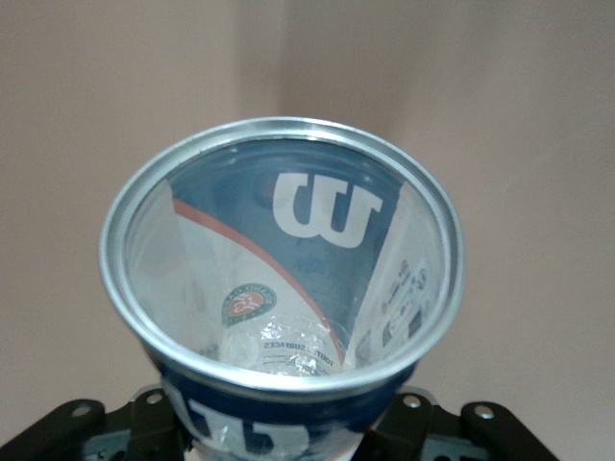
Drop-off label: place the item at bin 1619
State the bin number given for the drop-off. Bin 1619
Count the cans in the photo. There is one can.
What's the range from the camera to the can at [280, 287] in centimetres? 17.1 cm
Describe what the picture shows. A clear, open-looking cylindrical can with a metal rim and a blue and white Wilson label is held between black gripper fingers against a plain beige background.
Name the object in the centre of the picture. A clear Wilson tennis ball can
